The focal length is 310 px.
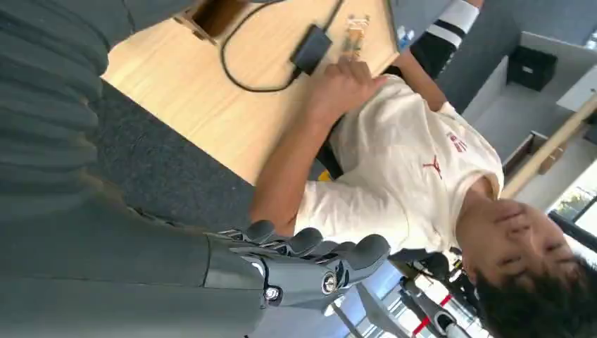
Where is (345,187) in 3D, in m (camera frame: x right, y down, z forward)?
(0.107, 0.038, 0.707)

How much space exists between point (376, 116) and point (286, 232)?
1.211 feet

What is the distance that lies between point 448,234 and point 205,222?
1.335 meters

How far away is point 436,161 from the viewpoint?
745mm

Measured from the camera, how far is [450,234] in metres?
0.684

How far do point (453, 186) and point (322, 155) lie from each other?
0.352 metres

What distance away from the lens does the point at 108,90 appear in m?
1.041

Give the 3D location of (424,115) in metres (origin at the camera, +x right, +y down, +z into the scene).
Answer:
(0.328, -0.146, 0.791)

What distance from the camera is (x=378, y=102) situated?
78.4 cm

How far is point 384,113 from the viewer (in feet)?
2.508

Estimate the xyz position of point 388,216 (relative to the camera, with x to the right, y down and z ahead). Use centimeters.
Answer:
(19.6, 9.9, 66.5)

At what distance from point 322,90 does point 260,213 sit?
0.263m

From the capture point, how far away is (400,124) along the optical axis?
771 millimetres

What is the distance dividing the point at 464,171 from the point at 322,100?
1.378ft

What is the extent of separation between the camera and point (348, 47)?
1.913ft

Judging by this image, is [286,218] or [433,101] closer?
[286,218]

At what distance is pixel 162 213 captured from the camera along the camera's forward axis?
1.487 m

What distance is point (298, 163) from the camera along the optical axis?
1.923 feet

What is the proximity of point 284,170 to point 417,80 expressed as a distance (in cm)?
52.5
